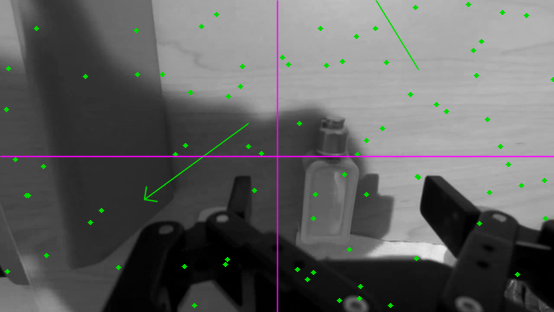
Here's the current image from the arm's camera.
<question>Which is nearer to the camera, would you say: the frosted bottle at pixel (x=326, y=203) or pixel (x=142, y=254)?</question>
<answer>Pixel (x=142, y=254).</answer>
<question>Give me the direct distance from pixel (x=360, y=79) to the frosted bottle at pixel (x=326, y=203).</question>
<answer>About 2.9 in.</answer>
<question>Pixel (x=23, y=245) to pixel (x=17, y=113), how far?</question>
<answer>About 3.7 in.</answer>
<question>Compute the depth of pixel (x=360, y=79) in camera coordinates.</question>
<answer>About 7.2 in.</answer>
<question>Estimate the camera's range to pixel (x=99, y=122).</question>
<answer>About 5.4 in.</answer>
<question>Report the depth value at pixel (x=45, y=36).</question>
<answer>About 4.4 in.</answer>
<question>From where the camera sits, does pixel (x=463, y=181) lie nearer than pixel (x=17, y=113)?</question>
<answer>No.</answer>
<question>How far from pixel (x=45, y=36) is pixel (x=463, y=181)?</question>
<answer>About 9.3 in.</answer>
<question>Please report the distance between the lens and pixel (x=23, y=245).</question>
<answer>About 8.4 in.</answer>
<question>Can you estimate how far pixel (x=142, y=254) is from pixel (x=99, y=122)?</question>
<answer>About 2.9 in.</answer>
